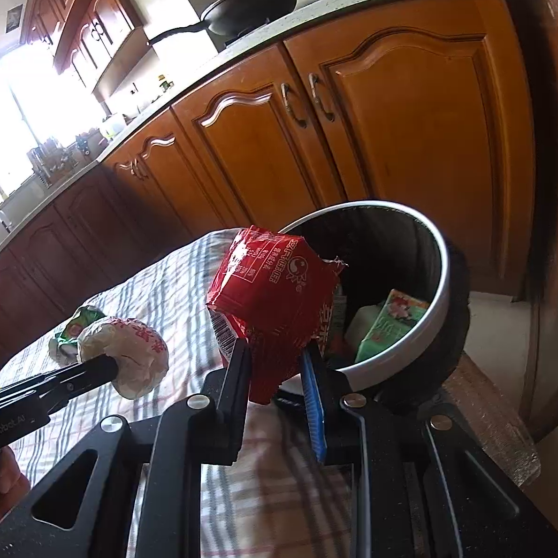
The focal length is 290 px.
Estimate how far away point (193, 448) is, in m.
0.061
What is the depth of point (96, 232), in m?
1.405
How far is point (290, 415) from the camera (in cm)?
20.1
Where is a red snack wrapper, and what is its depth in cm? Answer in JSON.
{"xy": [271, 288], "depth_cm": 11.4}
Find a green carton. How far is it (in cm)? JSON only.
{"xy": [388, 330], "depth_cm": 22.4}
